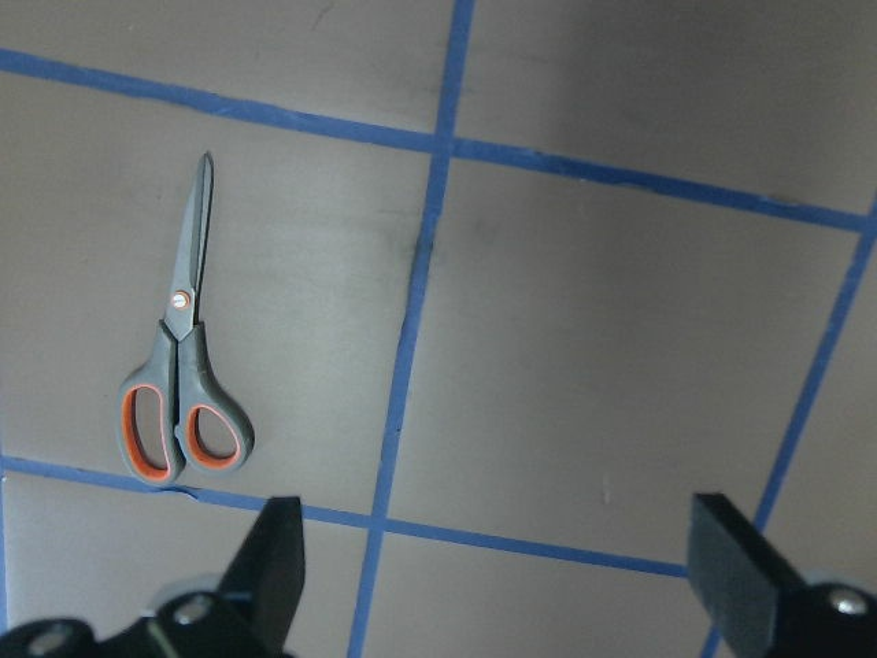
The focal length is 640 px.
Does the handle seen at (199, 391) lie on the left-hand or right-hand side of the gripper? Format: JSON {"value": "left"}
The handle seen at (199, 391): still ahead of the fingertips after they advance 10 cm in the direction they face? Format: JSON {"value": true}
